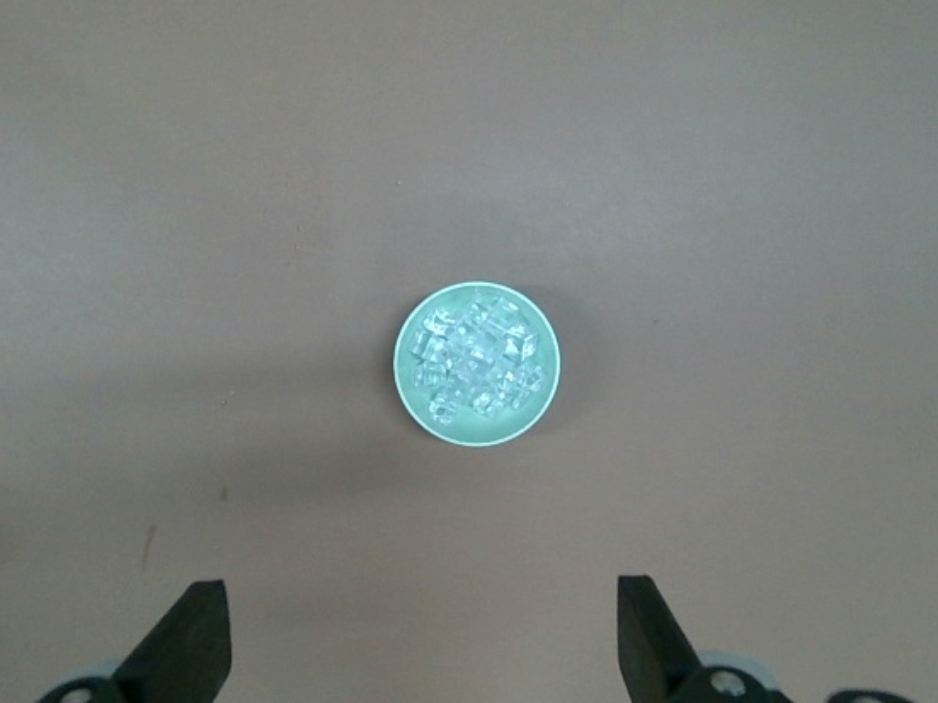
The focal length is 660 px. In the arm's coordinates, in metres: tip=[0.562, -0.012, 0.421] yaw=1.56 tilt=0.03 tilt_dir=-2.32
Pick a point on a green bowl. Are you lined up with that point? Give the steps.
Green bowl: at (479, 363)
Going straight down, the gripper lands at: (459, 375)
Error right in the picture ~ 0.016 m
Error up in the picture ~ 0.010 m
Picture right, in the arm's axes = (cos(yaw), sin(yaw)) = (cos(1.56), sin(1.56)) = (0.011, 1.000)
Picture up, in the arm's axes = (-sin(yaw), cos(yaw)) = (-1.000, 0.011)
Move = error right * picture right + error up * picture up = 0.016 * (0.011, 1.000) + 0.010 * (-1.000, 0.011) = (-0.010, 0.016) m
Target = tip + move = (0.562, -0.012) + (-0.010, 0.016) = (0.552, 0.004) m
Distance to move = sqrt((-0.010)**2 + 0.016**2) = 0.019 m
Lined up (within 0.02 m)? 0.019 < 0.02, so yes
